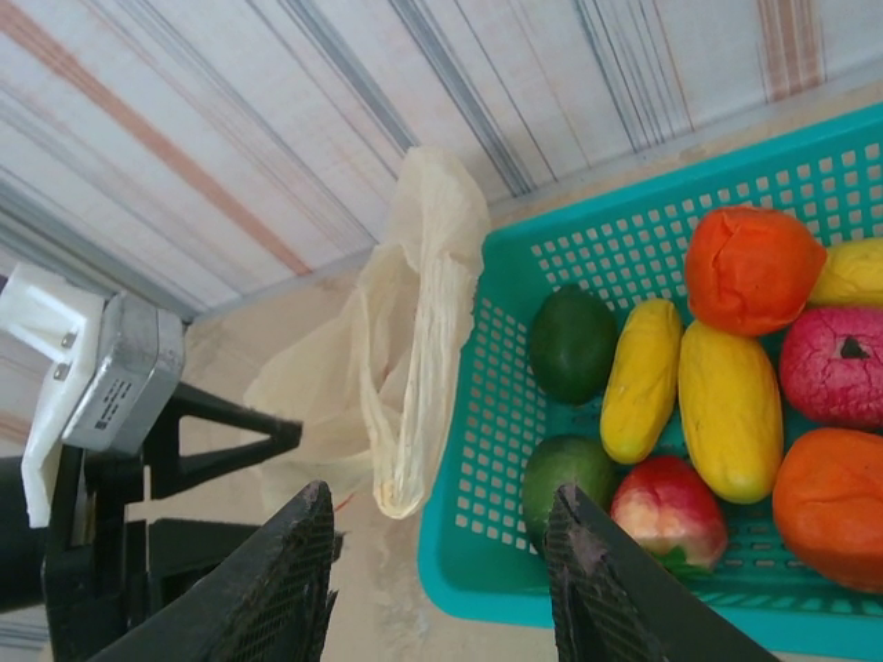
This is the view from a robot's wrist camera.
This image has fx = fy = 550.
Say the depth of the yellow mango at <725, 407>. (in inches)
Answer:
About 11.8 in
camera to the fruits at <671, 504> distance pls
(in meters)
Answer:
About 0.293 m
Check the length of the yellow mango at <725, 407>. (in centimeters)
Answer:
About 9.8 cm
